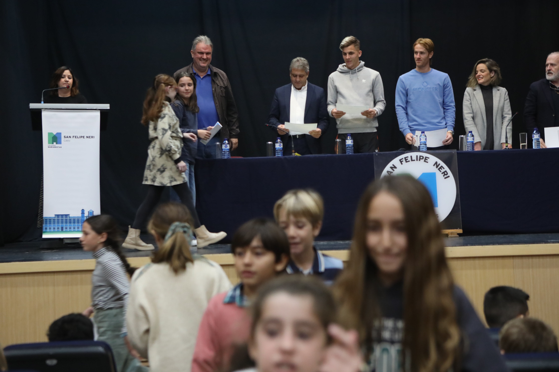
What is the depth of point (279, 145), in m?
5.44
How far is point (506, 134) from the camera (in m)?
5.83
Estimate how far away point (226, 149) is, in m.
5.40
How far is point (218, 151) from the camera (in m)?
5.44
